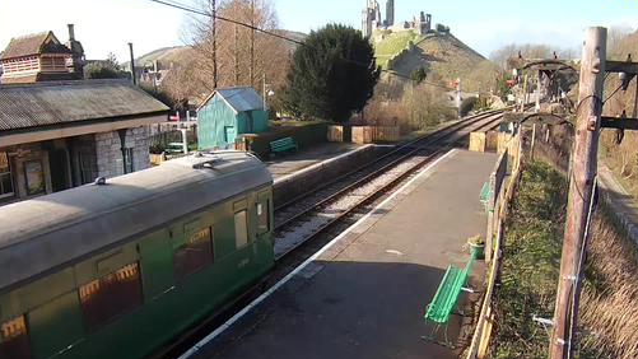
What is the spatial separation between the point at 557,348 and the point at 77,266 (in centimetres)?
518

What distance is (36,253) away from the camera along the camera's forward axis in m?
5.46

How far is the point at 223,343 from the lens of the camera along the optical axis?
7.81 meters

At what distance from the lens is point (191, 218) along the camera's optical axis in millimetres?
7909

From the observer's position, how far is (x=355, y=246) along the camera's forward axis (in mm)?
12513

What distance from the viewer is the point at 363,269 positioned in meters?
11.1

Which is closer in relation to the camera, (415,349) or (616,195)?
(415,349)

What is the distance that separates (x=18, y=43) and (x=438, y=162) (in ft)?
67.9

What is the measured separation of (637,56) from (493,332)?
3367 cm

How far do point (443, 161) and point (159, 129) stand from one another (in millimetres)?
16802

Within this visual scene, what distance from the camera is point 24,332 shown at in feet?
17.2

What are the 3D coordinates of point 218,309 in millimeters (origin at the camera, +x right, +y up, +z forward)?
(-1736, -2252, 8763)

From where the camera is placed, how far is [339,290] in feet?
32.6

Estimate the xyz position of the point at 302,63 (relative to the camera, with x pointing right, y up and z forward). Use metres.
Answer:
(-1.12, 7.72, 34.56)

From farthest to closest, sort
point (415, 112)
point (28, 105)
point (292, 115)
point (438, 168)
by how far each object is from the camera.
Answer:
point (415, 112) > point (292, 115) > point (438, 168) > point (28, 105)

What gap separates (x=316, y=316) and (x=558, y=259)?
5660 millimetres

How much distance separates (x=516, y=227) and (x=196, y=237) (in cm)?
789

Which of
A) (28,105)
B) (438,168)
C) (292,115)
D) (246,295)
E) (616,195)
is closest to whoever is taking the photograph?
(246,295)

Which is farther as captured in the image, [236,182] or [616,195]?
[616,195]

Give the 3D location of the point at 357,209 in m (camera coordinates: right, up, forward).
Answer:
(1.25, -0.99, 17.04)

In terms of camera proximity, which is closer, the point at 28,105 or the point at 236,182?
the point at 236,182

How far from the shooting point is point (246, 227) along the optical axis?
374 inches

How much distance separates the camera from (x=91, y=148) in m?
15.6
